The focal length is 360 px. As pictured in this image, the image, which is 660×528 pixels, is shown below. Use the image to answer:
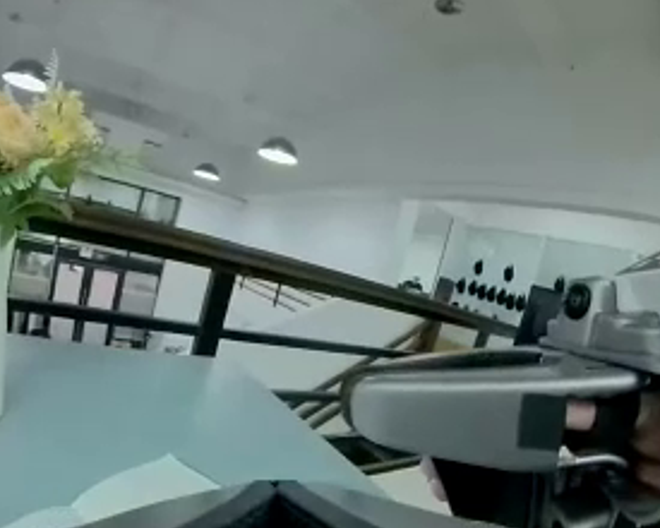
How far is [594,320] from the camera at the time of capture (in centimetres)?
15.5

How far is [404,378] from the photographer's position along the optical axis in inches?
5.21

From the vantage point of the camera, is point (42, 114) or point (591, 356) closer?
point (591, 356)

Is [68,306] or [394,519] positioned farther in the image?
[68,306]

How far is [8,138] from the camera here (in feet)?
0.670

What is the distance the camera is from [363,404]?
0.132m

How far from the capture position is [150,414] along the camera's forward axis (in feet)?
1.469

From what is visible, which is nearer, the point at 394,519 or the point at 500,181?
the point at 394,519

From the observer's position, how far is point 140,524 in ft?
0.201

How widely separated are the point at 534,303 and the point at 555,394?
1.695 m

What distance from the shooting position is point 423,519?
0.073 metres

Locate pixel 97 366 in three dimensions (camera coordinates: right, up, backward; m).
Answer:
(-0.400, -0.174, -0.527)

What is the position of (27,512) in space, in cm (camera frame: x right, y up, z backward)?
(-24.7, -20.7, -19.4)

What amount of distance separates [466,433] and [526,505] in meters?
0.082

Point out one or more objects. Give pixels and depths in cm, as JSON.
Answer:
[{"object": "open notebook", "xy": [104, 502], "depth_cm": 25.2}]

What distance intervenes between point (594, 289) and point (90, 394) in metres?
0.572

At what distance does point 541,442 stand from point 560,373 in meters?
0.028

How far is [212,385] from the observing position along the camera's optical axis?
0.632m
